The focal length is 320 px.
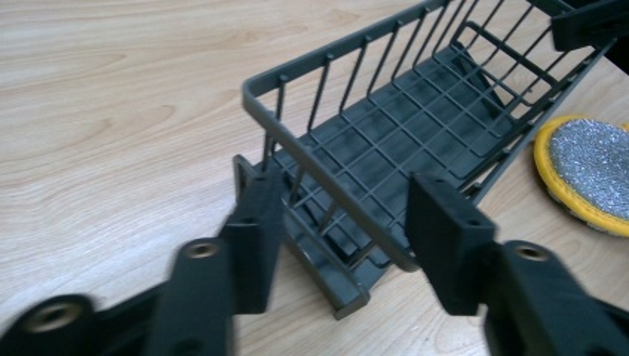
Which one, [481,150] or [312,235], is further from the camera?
[481,150]

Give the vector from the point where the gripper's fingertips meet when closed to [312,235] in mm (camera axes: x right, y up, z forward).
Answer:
(-11, -22, 54)

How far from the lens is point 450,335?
7.54 inches

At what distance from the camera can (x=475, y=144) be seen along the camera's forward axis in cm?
25.4

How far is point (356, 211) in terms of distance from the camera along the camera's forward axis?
0.129 meters

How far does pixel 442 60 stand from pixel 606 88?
24.9 cm

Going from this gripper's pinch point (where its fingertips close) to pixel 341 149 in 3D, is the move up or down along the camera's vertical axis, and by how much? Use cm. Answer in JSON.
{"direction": "up", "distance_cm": 2.8}

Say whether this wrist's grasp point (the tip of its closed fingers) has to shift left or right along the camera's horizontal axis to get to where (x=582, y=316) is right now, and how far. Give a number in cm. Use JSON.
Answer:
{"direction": "right", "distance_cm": 3.3}

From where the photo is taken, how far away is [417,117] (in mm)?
248

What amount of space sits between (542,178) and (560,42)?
0.107m

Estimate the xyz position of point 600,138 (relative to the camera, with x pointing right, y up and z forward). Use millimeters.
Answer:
(242, 34, 271)

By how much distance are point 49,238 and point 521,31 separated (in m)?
0.507

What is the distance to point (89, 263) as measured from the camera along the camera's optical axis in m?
0.172

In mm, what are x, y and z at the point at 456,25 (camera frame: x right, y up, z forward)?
(166, 179, 376)

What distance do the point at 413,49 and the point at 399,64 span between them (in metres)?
0.102

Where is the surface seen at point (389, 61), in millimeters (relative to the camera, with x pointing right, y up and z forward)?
(73, 114, 313)

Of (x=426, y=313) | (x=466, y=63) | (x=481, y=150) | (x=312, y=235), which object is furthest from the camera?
(x=466, y=63)

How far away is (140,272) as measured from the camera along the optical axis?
17.5 cm

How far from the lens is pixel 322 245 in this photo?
0.536 feet

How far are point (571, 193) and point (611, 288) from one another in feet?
0.237

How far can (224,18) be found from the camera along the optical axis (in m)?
0.297

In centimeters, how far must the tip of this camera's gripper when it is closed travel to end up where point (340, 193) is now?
1.8

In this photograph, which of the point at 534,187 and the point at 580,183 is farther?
the point at 534,187

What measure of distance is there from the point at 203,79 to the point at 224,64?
0.025 meters

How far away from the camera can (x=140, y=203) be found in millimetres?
194

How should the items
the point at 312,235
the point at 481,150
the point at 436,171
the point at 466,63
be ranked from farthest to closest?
the point at 466,63 → the point at 481,150 → the point at 436,171 → the point at 312,235

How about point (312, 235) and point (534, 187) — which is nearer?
point (312, 235)
